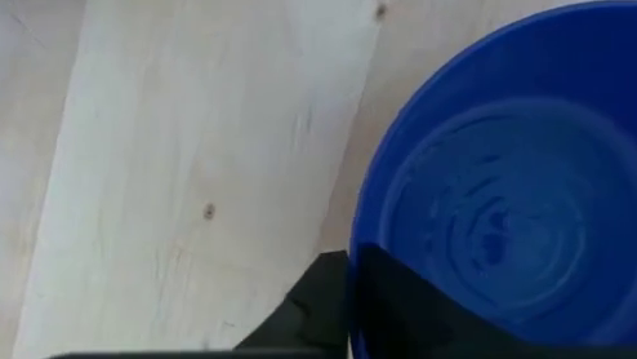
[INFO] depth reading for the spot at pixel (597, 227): 13.3 centimetres
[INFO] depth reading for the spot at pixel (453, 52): 13.1 centimetres
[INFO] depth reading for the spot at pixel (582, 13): 9.6 centimetres
